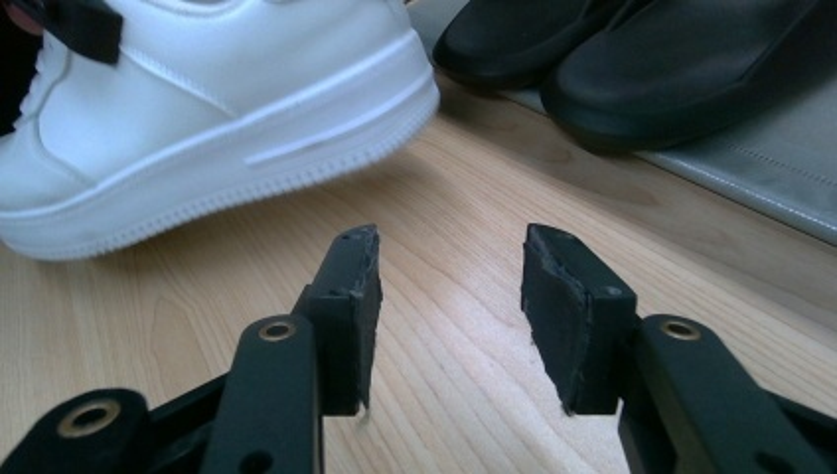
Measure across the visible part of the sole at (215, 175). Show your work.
Actual size ≈ 22.4 cm
Edge pixels: (33, 256), (432, 79)
Apparent size = √((432 - 33)² + (256 - 79)²) = 436 px
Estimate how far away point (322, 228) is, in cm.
24.6
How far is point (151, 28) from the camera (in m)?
0.160
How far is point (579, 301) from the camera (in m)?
0.074
